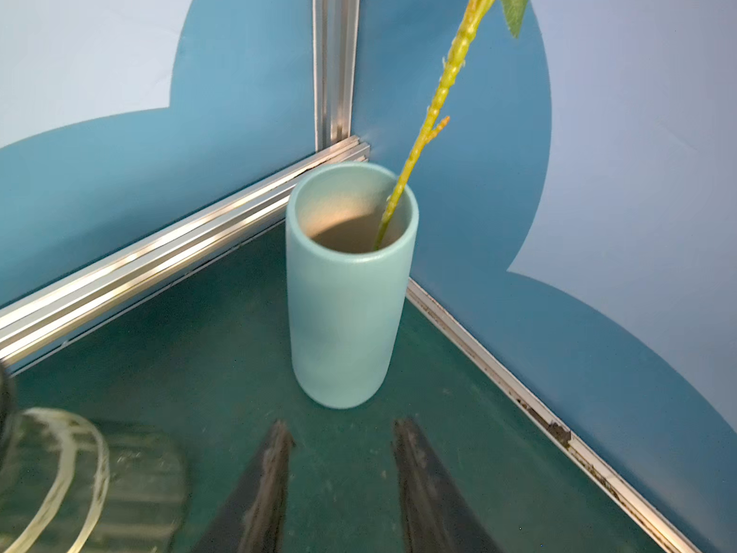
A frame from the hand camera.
more distant: point (59, 479) or point (535, 202):
Point (535, 202).
estimated 3D distance, point (57, 67) to point (245, 25):
14.3 centimeters.
Euclidean point (535, 202)–point (255, 463):
27.1 centimeters.
estimated depth of point (143, 249):
29.3 centimeters.
